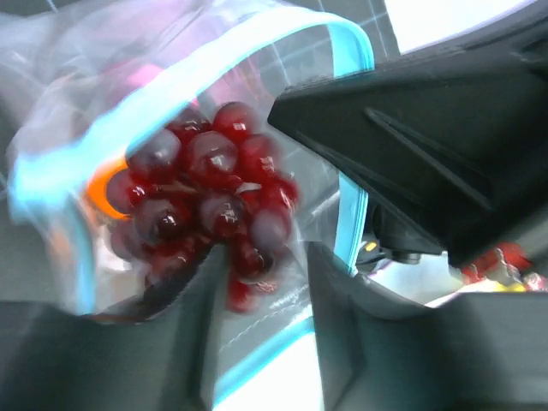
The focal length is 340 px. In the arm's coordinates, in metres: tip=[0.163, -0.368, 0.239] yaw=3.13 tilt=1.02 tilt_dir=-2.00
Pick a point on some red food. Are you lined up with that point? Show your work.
Red food: pixel (259, 151)
Going straight down, the gripper lands at: (143, 227)
Offset right in the image ~ -0.009 m, after correcting for the viewing angle (in raw pixels, the point is right of the landing spot)
Offset up in the image ~ 0.041 m
Image right, in the arm's axes = (cos(yaw), sin(yaw)) = (cos(3.13), sin(3.13)) = (-1.000, 0.012)
Image up, in the arm's axes = (-sin(yaw), cos(yaw)) = (-0.012, -1.000)
Move = offset right * image right + offset up * image up = -0.009 * (-1.000, 0.012) + 0.041 * (-0.012, -1.000) = (0.009, -0.041) m
Target = tip + move = (0.163, -0.368) + (0.009, -0.041) = (0.172, -0.409) m
Distance to move = sqrt(0.009**2 + (-0.041)**2) = 0.042 m
Lined up (within 0.02 m)? 0.042 >= 0.02, so no
